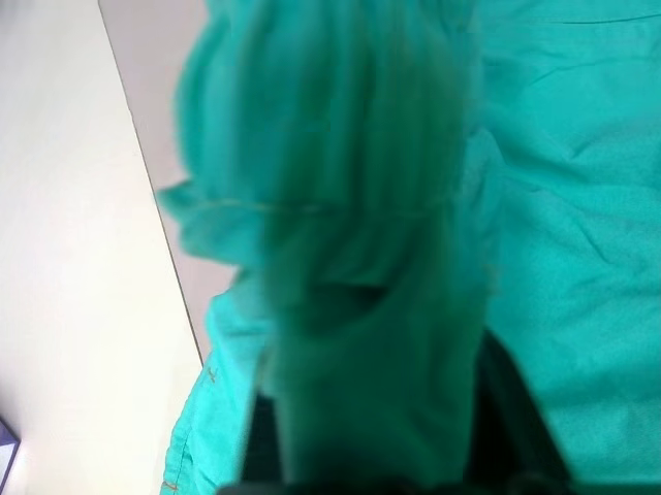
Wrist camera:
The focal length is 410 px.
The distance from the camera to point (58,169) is 38.2 cm.
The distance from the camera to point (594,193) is 14.6 cm.
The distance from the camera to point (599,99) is 15.2 cm.
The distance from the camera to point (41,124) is 41.3 cm.
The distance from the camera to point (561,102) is 15.6 cm.
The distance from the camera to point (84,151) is 36.6 cm.
